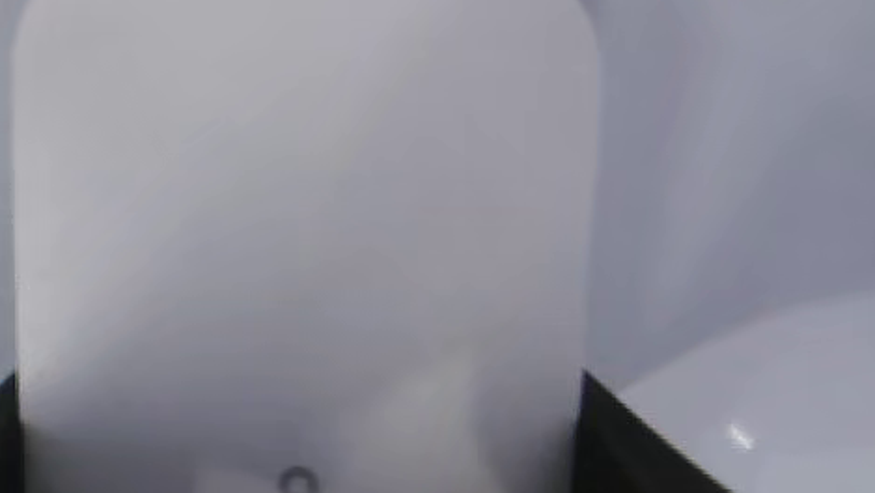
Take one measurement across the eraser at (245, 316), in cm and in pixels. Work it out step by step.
Real size: about 6.5 cm
Opposite edges: (15, 316), (584, 316)
Size in pixels = 584 - 15 = 569 px
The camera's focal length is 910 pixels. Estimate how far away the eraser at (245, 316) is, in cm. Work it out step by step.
Distance = focal length * real size / size in pixels = 910 * 6.5 / 569 = 10.4 cm
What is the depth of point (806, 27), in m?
0.128
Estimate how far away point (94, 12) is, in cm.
10.0
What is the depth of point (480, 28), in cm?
10.0
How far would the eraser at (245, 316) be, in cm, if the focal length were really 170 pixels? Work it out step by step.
Distance = focal length * real size / size in pixels = 170 * 6.5 / 569 = 1.9 cm
